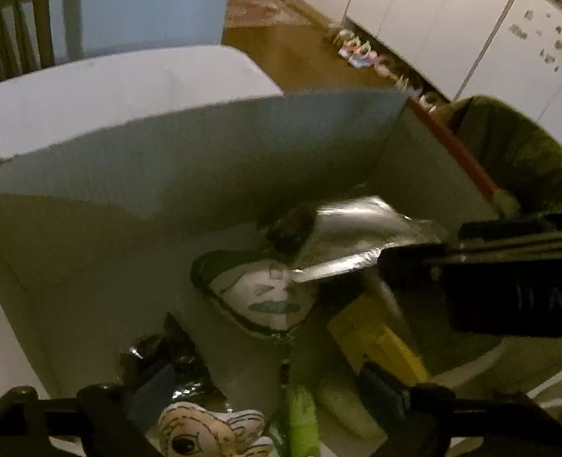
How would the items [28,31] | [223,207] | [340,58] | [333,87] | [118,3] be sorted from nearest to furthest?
[223,207], [28,31], [118,3], [333,87], [340,58]

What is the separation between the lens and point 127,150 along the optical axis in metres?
0.166

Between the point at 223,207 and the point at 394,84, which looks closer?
the point at 223,207

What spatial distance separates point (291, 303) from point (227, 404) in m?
0.066

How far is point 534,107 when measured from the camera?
1.278m

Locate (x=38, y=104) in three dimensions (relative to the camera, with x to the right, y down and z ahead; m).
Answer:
(-0.242, -0.135, 0.307)

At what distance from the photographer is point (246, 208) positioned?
0.252m

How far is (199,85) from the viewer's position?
1.195 feet

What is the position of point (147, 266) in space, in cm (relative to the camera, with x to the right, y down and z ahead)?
(-8.5, 2.3, 22.7)

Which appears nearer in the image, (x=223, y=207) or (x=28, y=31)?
(x=223, y=207)

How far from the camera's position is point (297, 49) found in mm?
2002

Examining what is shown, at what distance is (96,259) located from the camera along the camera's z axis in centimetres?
20.8

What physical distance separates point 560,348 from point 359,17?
90.94 inches

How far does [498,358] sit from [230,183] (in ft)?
0.653

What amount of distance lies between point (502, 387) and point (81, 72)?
18.97 inches

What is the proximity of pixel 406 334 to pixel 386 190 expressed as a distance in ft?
0.392

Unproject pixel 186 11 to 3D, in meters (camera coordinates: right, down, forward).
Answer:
(-0.279, -0.675, 0.984)

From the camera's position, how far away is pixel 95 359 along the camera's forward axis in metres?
0.186

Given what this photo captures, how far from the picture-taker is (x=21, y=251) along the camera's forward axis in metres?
0.167

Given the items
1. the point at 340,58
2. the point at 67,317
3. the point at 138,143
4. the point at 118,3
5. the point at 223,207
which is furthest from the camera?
the point at 340,58

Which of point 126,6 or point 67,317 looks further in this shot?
point 126,6

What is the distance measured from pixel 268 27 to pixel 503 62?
1.409 meters

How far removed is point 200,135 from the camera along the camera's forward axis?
18.4 centimetres
